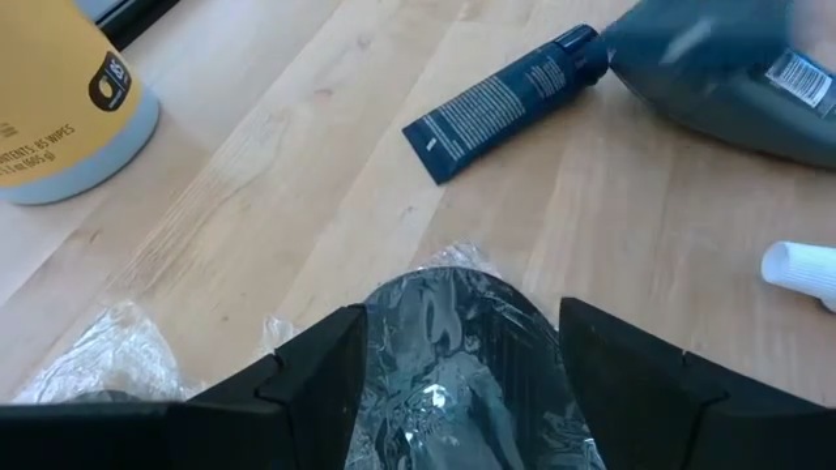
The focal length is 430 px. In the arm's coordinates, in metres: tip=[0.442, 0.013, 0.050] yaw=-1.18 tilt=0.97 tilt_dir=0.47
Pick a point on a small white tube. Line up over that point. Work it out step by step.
Small white tube: pixel (797, 265)
Where the gripper would land: (466, 365)
Offset right in the picture ≈ 0.108 m
Offset up in the picture ≈ 0.024 m
Picture right, in the arm's axes = (cos(yaw), sin(yaw)) = (cos(-1.18), sin(-1.18)) = (0.381, -0.925)
Picture up, in the arm's axes = (-sin(yaw), cos(yaw)) = (0.925, 0.381)
Move = offset right × picture right + offset up × picture up = 0.108 × (0.381, -0.925) + 0.024 × (0.925, 0.381) = (0.063, -0.091) m
Target = tip + move = (0.442, 0.013) + (0.063, -0.091) = (0.505, -0.078) m
Distance to move = √(0.063² + (-0.091)²) = 0.111 m
Lined up already (within 0.02 m)? 0.111 ≥ 0.02, so no
